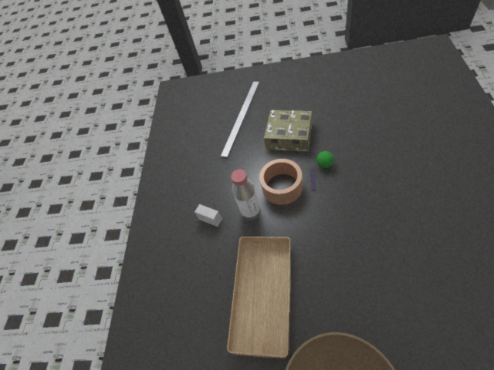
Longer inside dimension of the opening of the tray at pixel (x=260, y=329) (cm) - 21.4 cm
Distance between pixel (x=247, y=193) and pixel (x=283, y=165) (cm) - 15.3 cm
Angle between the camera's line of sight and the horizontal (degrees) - 55°
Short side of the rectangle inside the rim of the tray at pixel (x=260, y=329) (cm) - 10.2 cm
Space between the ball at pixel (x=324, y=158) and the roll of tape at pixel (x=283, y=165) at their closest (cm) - 5.1 cm
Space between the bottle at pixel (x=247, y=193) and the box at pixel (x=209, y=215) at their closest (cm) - 4.6 cm
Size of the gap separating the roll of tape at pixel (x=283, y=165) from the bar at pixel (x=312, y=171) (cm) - 1.9 cm
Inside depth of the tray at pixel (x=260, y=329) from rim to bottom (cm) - 2.8 cm
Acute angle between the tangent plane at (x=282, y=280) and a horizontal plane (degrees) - 0°
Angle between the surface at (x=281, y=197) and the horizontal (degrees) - 90°
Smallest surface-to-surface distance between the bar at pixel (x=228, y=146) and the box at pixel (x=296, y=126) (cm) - 8.1 cm
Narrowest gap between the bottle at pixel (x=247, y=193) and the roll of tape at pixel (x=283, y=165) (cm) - 2.5 cm
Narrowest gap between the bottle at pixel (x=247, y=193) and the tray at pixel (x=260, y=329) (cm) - 5.3 cm
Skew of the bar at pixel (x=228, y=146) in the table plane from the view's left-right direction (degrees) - 72°
